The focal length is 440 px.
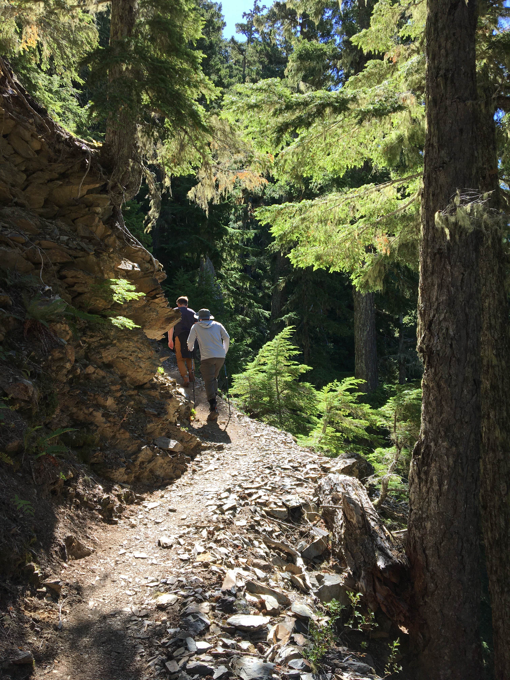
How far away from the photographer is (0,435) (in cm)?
389

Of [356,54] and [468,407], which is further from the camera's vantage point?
[356,54]

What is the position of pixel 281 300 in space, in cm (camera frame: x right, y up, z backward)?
(132, 196, -2189)

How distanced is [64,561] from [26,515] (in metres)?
0.55

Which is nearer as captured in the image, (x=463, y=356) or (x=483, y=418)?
(x=463, y=356)

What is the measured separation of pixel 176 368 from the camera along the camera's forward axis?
11.4m

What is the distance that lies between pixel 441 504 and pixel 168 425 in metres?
4.21

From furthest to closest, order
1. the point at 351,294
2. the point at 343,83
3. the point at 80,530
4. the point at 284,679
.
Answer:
the point at 351,294, the point at 343,83, the point at 80,530, the point at 284,679

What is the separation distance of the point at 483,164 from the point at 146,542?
6.21 m

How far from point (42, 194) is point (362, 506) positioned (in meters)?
6.08

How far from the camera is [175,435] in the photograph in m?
7.17

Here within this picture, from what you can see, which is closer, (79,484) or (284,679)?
(284,679)

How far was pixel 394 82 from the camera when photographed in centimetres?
652

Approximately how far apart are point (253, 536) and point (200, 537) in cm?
63

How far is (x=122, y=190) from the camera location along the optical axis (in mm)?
7711

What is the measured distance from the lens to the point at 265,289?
25844 mm

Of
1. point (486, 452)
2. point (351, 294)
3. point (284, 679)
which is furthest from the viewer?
point (351, 294)

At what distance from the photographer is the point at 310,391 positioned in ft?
36.6

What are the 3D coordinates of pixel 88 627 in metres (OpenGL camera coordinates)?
(-1.24, -2.15, -3.30)

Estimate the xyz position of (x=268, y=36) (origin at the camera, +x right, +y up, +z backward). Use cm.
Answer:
(78, 1800, -2622)

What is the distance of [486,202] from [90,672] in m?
5.42

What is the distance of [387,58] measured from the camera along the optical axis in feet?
23.6

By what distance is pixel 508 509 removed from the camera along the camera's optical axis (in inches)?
200
